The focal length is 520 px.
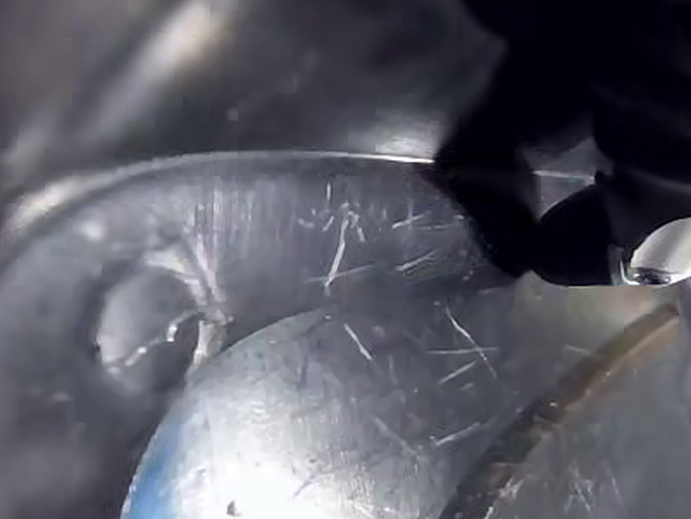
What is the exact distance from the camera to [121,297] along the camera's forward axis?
83 millimetres

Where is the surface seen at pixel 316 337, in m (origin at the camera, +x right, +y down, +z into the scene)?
(-0.005, 0.014, 0.091)

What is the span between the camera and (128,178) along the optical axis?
0.09 meters

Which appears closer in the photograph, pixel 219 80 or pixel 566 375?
pixel 219 80

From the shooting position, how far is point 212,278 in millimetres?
89

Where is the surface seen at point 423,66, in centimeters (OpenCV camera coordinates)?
(1.3, -3.2, 8.9)

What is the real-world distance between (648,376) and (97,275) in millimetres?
132

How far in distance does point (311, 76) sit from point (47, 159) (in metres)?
0.04

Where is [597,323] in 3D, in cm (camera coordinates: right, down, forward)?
(6.3, 1.6, 12.3)

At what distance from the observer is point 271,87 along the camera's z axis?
0.281ft

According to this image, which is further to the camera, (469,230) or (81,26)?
(469,230)

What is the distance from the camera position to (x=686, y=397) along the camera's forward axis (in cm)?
13.9

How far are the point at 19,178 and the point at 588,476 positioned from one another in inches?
4.87

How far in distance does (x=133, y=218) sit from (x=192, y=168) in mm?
12

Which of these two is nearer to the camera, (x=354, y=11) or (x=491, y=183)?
(x=354, y=11)

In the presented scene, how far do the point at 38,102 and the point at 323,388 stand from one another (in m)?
0.06

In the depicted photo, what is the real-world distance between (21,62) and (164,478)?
0.196ft

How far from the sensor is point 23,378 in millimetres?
77

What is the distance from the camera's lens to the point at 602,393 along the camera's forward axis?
121mm

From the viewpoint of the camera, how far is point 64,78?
0.252ft

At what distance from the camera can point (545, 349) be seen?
112 millimetres
